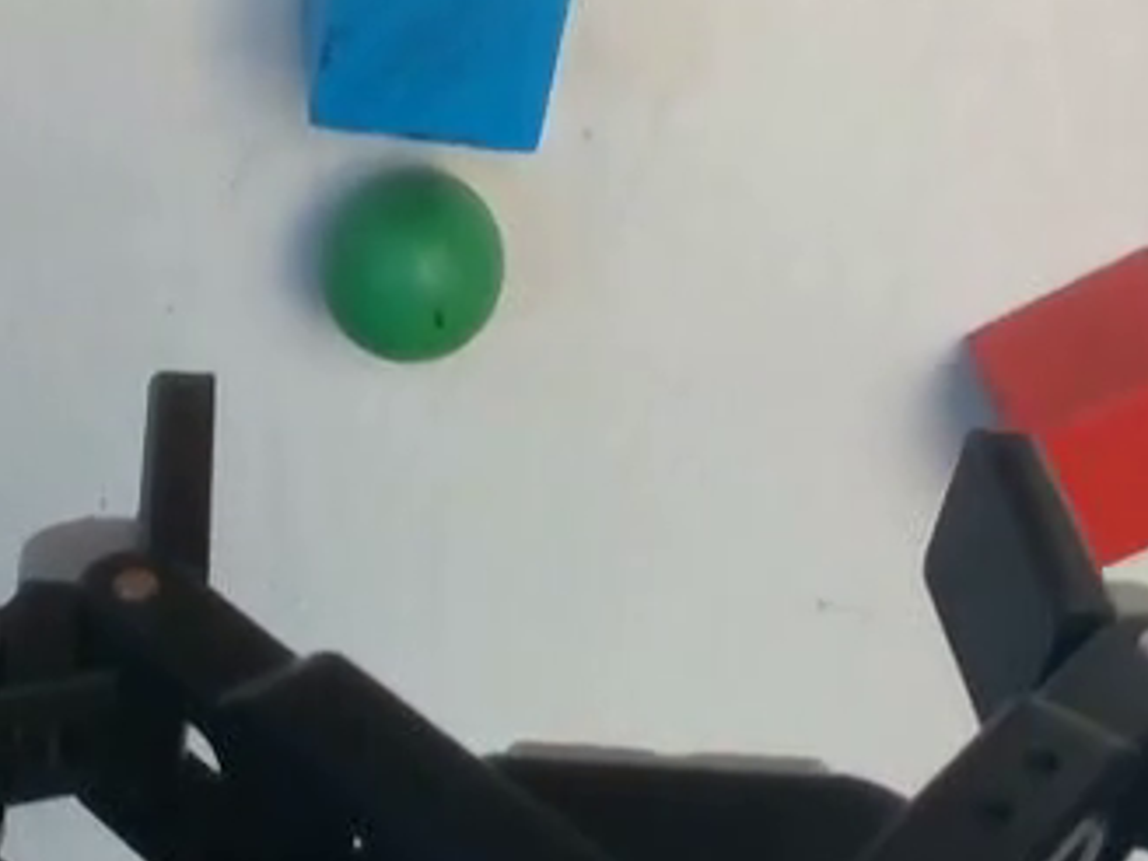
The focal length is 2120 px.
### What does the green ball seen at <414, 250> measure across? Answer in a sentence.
The green ball seen at <414, 250> measures 4.1 cm across.

